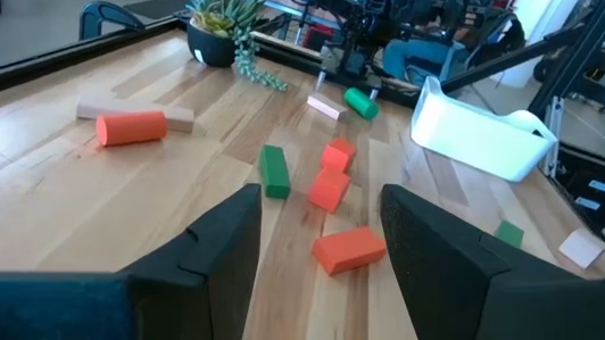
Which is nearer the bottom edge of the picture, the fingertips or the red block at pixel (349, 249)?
the red block at pixel (349, 249)

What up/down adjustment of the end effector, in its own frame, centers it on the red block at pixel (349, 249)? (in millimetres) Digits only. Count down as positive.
+139

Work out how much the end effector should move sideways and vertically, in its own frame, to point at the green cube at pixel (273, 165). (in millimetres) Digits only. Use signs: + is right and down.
(-33, +104)

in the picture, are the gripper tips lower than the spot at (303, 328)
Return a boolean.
false

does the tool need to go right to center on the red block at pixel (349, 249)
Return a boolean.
true

